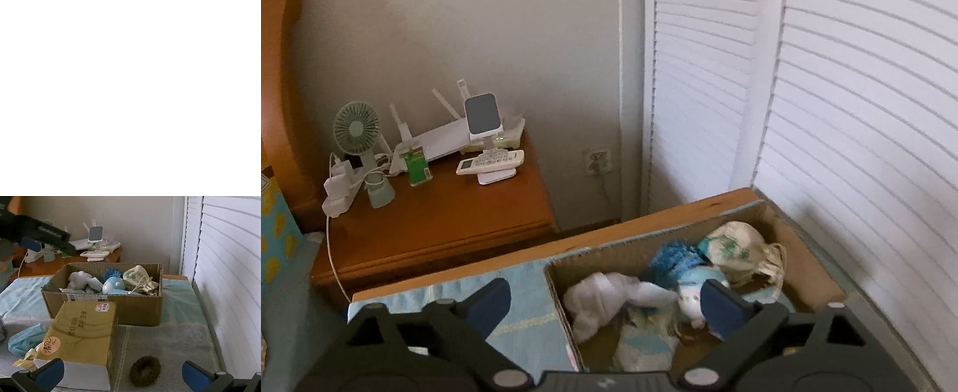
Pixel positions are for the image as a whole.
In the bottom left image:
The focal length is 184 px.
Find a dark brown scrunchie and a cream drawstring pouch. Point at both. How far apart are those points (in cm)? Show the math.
Dark brown scrunchie: at (145, 371), depth: about 25.1 cm
Cream drawstring pouch: at (139, 276), depth: about 37.5 cm
Difference across the image: about 16.1 cm
Depth difference = 37.5 - 25.1 = 12.4 cm
Straight-line distance = sqrt(difference across the image^2 + depth difference^2) = sqrt(16.1^2 + 12.4^2) = 20.3 cm
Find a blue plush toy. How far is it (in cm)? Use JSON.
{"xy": [114, 285], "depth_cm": 37.4}
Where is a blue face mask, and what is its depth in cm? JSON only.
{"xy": [25, 339], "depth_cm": 28.3}
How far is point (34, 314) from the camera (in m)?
0.390
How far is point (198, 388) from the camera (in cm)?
10.6
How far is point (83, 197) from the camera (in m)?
0.837
